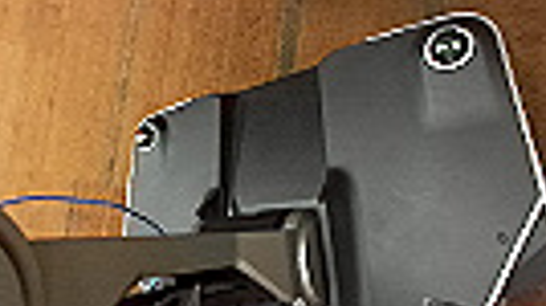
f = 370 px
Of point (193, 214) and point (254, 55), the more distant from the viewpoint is point (254, 55).
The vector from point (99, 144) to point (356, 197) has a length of 1051 mm.
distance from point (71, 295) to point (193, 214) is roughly 402 mm
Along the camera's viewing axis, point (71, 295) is 204 mm out.
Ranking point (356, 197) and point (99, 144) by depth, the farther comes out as point (99, 144).
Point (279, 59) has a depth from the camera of 903 mm.
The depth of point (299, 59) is 872 mm.
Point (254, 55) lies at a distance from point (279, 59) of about 77 mm.
